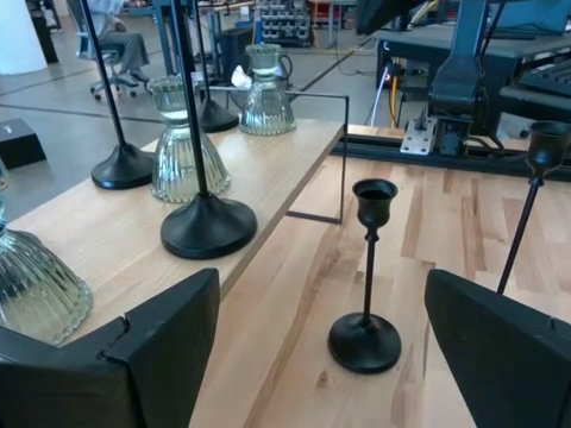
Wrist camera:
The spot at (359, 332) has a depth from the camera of 35 cm.
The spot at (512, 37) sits 102 cm from the camera.
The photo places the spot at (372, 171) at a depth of 67 cm.
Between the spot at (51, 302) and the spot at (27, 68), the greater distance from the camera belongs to the spot at (27, 68).
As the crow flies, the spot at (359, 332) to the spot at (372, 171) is 38 cm.
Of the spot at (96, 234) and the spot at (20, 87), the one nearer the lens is the spot at (96, 234).
